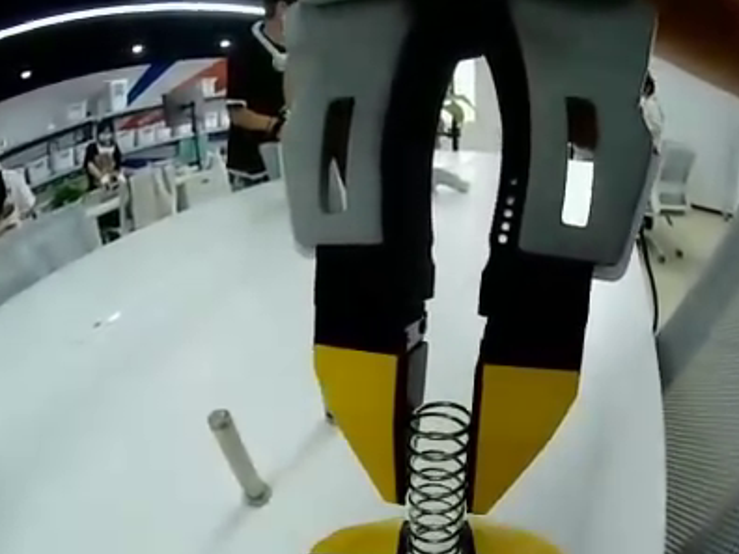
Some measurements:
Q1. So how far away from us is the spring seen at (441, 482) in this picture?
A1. 87 millimeters.

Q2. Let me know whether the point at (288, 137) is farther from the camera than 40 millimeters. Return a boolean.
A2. True

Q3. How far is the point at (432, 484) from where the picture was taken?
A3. 88 millimeters.

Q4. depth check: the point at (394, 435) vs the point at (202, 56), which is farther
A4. The point at (202, 56).

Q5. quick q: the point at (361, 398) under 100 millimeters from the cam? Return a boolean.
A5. True

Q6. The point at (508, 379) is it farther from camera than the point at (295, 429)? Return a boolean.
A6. False

